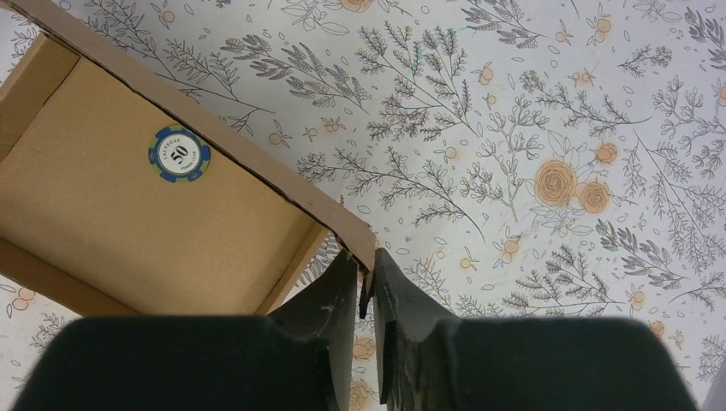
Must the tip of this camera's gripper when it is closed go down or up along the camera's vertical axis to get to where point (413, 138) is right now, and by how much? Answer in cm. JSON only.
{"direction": "up", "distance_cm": 7.4}

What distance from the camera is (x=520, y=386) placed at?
0.03 meters

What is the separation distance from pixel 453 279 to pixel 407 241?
50 mm

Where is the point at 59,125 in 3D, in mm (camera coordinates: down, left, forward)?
(-56, 203, 242)

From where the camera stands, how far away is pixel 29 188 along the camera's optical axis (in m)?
0.24

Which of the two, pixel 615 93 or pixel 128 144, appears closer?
pixel 128 144

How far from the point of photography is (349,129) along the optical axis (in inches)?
10.93

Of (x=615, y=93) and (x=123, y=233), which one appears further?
(x=615, y=93)

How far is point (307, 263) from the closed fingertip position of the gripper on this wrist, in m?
0.13

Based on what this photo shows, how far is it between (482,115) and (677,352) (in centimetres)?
29.6

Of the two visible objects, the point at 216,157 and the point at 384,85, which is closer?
the point at 216,157

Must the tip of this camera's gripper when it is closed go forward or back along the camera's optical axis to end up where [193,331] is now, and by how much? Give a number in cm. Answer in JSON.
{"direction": "back", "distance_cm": 11.6}

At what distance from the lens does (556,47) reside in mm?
304

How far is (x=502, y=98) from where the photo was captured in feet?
0.98

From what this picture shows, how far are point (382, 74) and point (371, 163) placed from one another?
0.07m

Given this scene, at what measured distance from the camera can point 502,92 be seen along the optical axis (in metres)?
0.30

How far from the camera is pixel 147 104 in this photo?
0.25 metres

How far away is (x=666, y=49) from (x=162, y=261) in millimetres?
450

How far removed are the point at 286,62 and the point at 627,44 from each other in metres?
0.29

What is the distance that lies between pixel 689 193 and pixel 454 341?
418 millimetres

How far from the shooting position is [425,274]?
29.6 cm

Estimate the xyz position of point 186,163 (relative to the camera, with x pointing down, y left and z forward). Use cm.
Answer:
(-3.2, 12.5, 25.6)

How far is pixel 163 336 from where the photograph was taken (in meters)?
0.03

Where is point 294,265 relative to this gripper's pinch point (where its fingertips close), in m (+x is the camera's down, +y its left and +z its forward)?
(0.022, 0.051, 0.120)

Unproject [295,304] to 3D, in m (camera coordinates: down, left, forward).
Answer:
(0.022, 0.017, 0.087)
